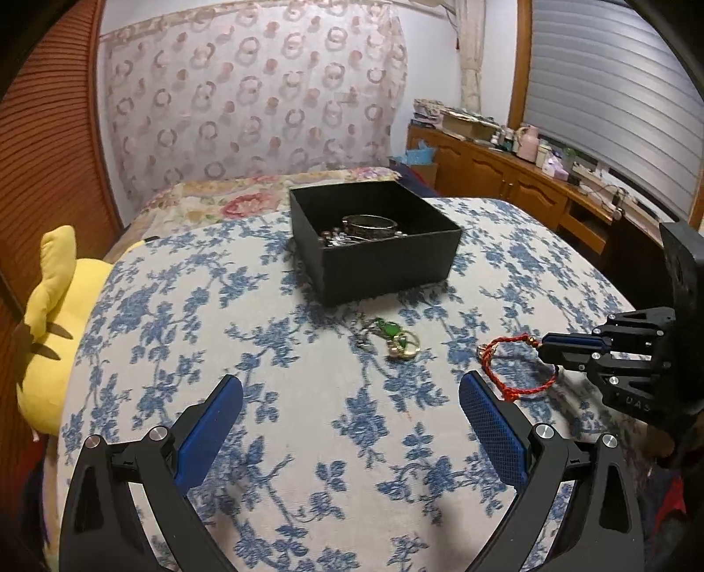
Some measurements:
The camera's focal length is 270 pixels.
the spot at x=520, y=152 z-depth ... 1.275 metres
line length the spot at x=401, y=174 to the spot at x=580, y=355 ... 1.421 metres
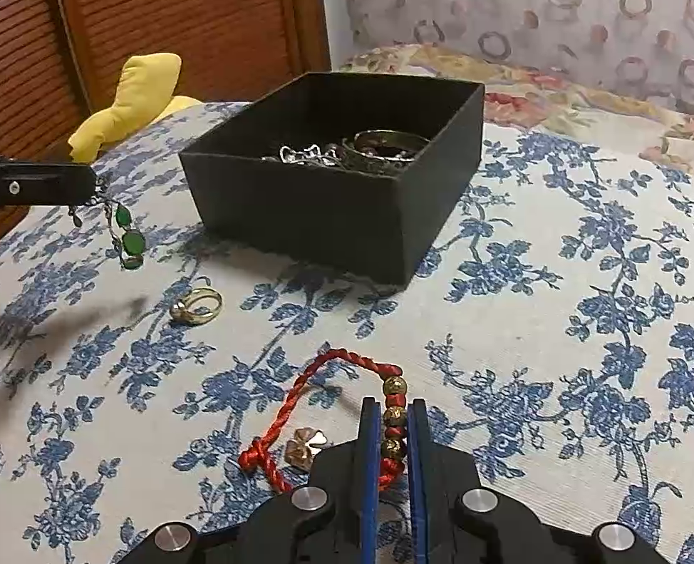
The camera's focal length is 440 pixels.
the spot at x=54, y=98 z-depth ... 0.719 metres
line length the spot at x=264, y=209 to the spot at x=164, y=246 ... 0.088 metres
